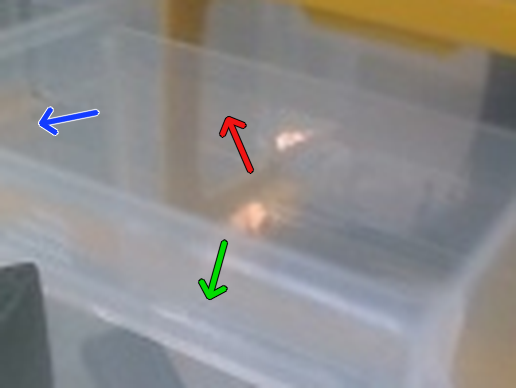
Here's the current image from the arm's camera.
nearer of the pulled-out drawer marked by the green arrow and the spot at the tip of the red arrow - the pulled-out drawer marked by the green arrow
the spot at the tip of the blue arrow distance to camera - 194 mm
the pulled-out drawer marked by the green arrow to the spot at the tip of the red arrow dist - 89 mm
